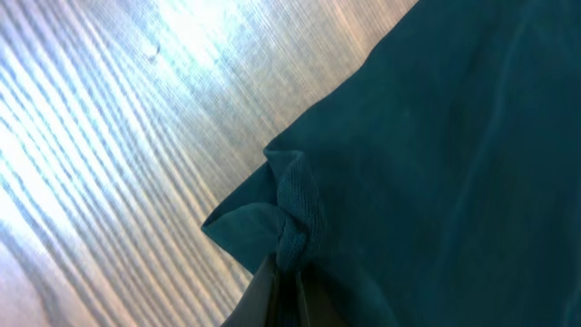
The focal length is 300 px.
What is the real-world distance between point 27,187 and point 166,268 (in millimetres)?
90

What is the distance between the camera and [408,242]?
0.696ft

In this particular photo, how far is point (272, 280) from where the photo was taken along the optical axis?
7.3 cm

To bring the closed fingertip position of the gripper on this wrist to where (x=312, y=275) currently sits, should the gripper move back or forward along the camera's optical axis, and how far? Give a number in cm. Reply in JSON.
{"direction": "back", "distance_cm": 1.9}

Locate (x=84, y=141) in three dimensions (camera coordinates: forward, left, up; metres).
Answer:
(0.168, 0.119, 0.013)

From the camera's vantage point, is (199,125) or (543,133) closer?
(199,125)

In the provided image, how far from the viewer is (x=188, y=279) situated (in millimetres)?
183

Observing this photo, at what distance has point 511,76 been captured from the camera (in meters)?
0.212

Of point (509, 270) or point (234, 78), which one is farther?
point (509, 270)

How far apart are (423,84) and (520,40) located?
0.080 meters

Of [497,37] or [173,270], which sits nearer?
[173,270]

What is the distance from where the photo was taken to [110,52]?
167mm

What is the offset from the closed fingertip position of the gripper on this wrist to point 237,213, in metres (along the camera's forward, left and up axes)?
(0.090, 0.032, 0.003)

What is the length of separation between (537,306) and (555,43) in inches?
7.86

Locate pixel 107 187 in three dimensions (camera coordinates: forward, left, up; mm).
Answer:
(172, 108, -14)

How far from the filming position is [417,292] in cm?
21.6

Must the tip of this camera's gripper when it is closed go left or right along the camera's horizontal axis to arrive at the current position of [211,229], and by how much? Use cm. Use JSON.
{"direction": "left", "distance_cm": 4.8}

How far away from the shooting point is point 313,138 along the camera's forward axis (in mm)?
197

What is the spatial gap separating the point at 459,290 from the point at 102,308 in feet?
0.810

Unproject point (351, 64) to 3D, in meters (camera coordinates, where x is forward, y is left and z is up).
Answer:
(0.189, -0.039, 0.065)

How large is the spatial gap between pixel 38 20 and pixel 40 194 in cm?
9.7

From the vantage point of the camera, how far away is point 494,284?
0.225m

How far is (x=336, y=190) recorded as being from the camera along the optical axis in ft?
0.667

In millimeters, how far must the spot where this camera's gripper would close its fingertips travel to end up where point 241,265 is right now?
103

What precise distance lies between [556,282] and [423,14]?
0.750ft
